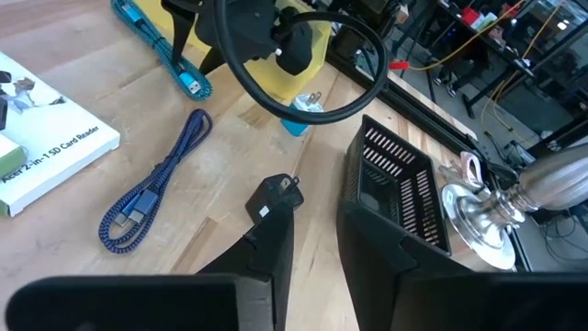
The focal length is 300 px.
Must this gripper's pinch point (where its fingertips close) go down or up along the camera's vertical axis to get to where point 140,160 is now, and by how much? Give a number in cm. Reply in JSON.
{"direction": "up", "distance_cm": 2.1}

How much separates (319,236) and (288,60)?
0.174 meters

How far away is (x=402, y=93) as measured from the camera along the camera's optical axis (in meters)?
0.601

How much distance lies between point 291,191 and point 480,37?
406.2cm

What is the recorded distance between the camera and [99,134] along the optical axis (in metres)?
0.220

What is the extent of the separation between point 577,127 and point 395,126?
397.0 centimetres

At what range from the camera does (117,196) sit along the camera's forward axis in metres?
0.214

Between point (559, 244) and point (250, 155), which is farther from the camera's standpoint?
point (559, 244)

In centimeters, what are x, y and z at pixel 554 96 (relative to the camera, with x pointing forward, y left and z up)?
(345.3, -306.1, 78.5)

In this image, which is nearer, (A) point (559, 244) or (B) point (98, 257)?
(B) point (98, 257)

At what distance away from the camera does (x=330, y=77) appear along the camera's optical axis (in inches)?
20.37

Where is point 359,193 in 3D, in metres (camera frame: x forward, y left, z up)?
(0.275, -0.062, -0.028)

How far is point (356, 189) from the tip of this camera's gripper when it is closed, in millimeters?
180

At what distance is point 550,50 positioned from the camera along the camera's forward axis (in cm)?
332.9

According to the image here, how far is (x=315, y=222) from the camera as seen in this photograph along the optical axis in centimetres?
29.5

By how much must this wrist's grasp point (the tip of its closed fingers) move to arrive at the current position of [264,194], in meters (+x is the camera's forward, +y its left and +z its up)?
(0.135, 0.034, -0.007)

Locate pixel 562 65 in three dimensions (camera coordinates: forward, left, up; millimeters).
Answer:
(3317, -3030, 1092)

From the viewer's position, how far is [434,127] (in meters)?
0.573

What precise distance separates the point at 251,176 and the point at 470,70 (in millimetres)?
4147

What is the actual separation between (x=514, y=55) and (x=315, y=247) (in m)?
4.114

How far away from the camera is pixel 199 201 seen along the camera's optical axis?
0.245 meters

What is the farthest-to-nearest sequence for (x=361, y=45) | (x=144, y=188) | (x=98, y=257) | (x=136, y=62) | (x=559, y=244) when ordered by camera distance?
(x=559, y=244), (x=361, y=45), (x=136, y=62), (x=144, y=188), (x=98, y=257)

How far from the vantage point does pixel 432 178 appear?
36.3 centimetres

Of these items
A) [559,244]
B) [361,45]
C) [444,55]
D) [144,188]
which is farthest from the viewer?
[444,55]

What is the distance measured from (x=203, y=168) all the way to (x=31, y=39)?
188 mm

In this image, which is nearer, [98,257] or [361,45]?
[98,257]

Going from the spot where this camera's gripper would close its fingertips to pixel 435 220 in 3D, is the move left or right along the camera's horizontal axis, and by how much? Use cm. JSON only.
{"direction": "right", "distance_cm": 14.3}
